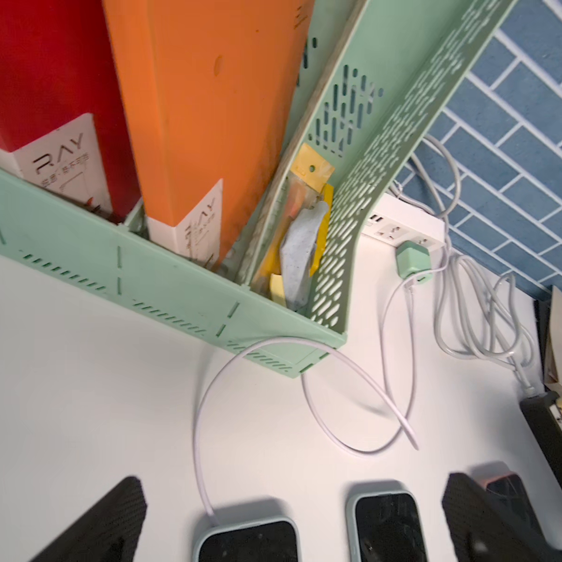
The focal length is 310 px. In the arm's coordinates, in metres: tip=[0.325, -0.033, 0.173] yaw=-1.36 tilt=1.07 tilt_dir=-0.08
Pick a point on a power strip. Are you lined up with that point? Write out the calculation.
Power strip: at (399, 223)
Where the gripper would land, going straight down: (188, 490)
Error right in the image ≈ 0.214 m
Error up in the image ≈ 0.283 m
Image right, in the arm's axes = (cos(yaw), sin(yaw)) = (cos(-1.36), sin(-1.36)) = (0.209, -0.978)
Image up, in the arm's axes = (-sin(yaw), cos(yaw)) = (0.978, 0.209)
Move = error right × image right + error up × image up = 0.214 × (0.209, -0.978) + 0.283 × (0.978, 0.209) = (0.321, -0.150) m
Target = tip + move = (0.325, -0.033) + (0.321, -0.150) = (0.646, -0.183) m
Length of the move = √(0.321² + (-0.150)²) = 0.354 m
Lined up (within 0.02 m)? 0.354 ≥ 0.02, so no
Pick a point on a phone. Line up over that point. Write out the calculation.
Phone: at (387, 533)
Where the gripper would land, going straight down: (188, 490)
Error right in the image ≈ 0.167 m
Error up in the image ≈ -0.030 m
Image right, in the arm's axes = (cos(yaw), sin(yaw)) = (cos(-1.36), sin(-1.36)) = (0.209, -0.978)
Image up, in the arm's axes = (-sin(yaw), cos(yaw)) = (0.978, 0.209)
Move = error right × image right + error up × image up = 0.167 × (0.209, -0.978) + (-0.030) × (0.978, 0.209) = (0.006, -0.170) m
Target = tip + move = (0.325, -0.033) + (0.006, -0.170) = (0.331, -0.203) m
Length of the move = √(0.006² + (-0.170)²) = 0.170 m
Already lined up (within 0.02 m)? 0.170 ≥ 0.02, so no
